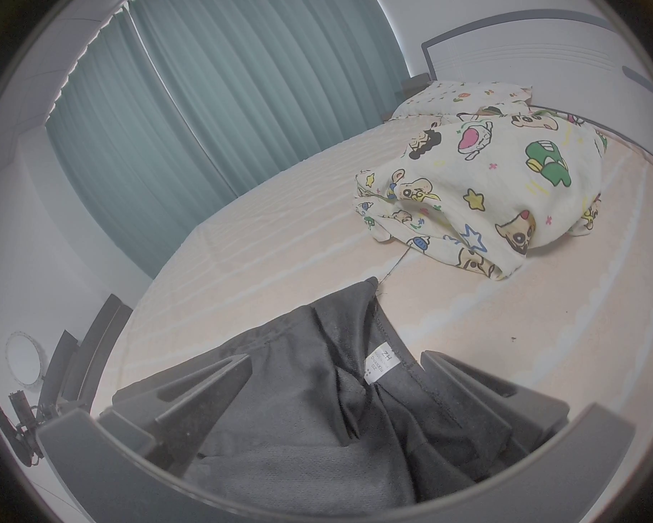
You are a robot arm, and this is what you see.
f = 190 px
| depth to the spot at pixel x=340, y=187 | 41.8 cm |
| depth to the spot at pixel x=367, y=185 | 26.7 cm |
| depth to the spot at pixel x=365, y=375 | 12.7 cm |
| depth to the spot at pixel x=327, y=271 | 23.4 cm |
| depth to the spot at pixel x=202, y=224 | 111.0 cm |
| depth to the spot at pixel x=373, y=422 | 9.5 cm |
